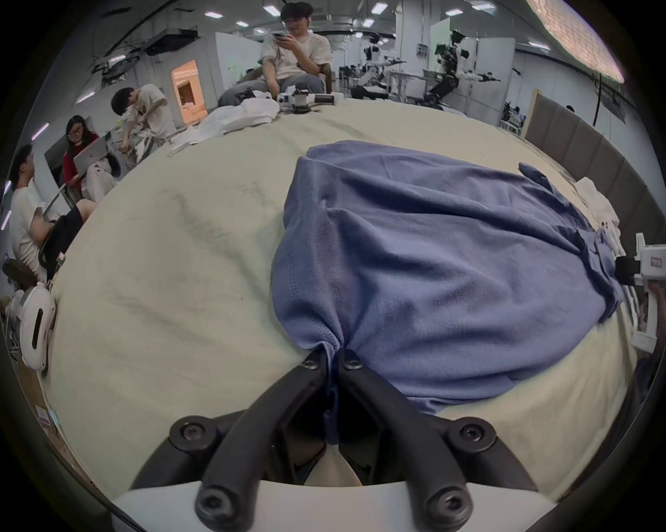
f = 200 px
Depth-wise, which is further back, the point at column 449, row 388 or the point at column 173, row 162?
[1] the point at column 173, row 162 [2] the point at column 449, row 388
1
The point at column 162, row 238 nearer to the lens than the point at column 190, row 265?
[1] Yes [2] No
2
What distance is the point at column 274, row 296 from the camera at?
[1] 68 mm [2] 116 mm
2
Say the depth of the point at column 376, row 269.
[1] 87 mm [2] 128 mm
2
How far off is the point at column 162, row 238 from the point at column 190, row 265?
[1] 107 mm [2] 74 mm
2
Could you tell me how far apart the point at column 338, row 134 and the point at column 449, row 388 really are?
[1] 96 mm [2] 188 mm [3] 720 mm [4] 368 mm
4
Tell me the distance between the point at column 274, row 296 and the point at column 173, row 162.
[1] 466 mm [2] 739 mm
1
